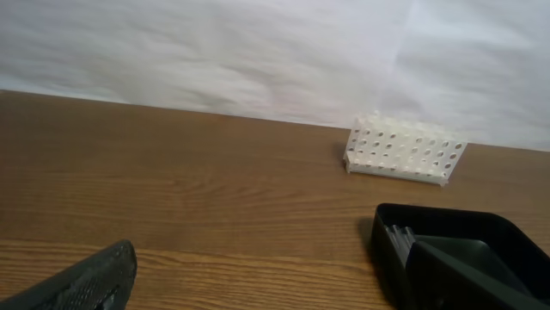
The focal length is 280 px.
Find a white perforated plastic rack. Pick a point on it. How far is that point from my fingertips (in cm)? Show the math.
Where the fingertips would meet: pixel (270, 258), depth ≈ 9.7 cm
White perforated plastic rack: pixel (396, 149), depth ≈ 46.5 cm
Forward = object depth - fingertip depth = 46.5 - 9.7 = 36.8 cm
Right of the fingertips ≈ 21.2 cm
Down from the fingertips ≈ -4.7 cm
Straight-line distance = sqrt(forward^2 + right^2 + down^2) = sqrt(36.8^2 + 21.2^2 + (-4.7)^2) = 42.7 cm
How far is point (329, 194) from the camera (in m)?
0.43
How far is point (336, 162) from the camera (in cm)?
51.0
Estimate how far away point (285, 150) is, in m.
0.52
